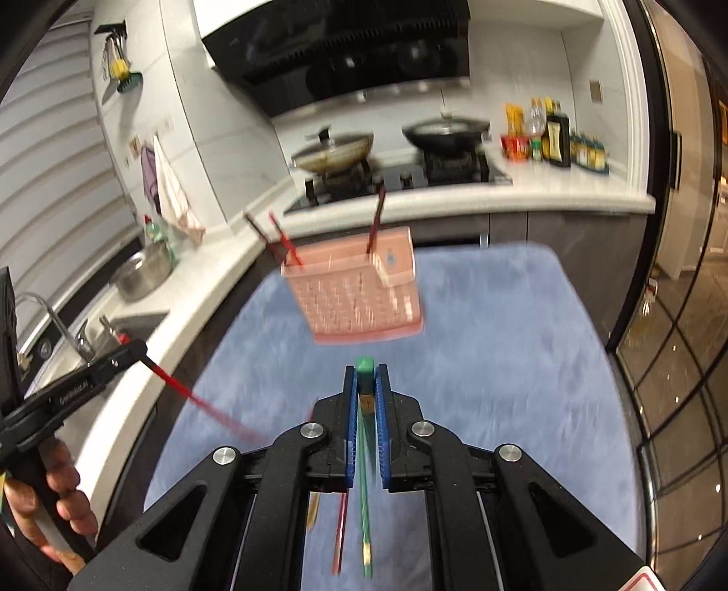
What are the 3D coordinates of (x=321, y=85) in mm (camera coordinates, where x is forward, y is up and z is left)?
(877, 897, 183)

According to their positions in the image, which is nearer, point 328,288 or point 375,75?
point 328,288

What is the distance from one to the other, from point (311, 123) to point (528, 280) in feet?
3.793

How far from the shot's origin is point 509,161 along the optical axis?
916 mm

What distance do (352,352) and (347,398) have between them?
13.66 inches

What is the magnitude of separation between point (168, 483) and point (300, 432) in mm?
449

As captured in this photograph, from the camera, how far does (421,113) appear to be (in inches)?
39.32

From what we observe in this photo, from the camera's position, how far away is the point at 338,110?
1037 millimetres

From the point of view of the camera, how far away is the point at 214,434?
36.6 cm

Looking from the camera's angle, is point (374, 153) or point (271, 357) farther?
point (374, 153)

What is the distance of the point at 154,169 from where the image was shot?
0.685 metres

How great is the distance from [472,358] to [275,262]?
2.392 ft

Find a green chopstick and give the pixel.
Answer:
(364, 396)

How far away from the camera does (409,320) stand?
1.410 feet

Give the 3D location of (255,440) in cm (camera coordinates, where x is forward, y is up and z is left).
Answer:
(34.8, -19.2, 15.7)

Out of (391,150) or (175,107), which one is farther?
(391,150)

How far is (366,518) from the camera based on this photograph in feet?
0.795

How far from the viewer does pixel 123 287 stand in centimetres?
66.7
